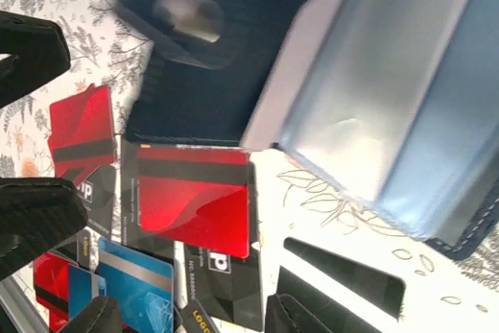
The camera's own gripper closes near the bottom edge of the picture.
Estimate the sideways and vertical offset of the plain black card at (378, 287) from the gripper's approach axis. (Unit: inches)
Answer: Right by 2.8 inches and down by 1.6 inches
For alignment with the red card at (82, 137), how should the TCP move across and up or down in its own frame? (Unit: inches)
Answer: Left by 3.5 inches and down by 1.5 inches
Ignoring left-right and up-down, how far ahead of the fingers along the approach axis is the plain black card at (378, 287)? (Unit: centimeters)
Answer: 5.7 centimeters
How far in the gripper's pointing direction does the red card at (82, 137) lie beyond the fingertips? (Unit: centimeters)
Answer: 21.4 centimeters
